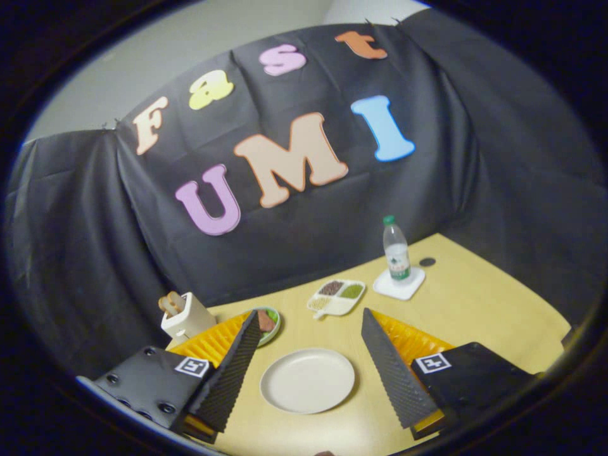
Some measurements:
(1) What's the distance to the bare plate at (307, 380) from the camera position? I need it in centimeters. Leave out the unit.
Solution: 31.6
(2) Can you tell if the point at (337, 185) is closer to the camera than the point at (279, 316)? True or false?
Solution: false
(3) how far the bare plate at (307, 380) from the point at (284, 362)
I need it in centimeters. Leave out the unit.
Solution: 8.1
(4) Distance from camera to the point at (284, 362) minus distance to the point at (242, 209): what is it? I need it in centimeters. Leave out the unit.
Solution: -44.7
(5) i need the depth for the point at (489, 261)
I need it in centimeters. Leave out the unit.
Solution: 65.1
